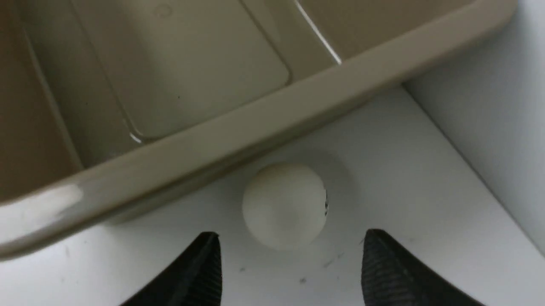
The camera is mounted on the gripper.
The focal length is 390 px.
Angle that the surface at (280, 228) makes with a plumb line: 56 degrees
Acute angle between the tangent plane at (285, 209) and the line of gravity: 79 degrees
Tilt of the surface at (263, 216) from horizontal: 29 degrees
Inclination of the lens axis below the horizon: 62 degrees
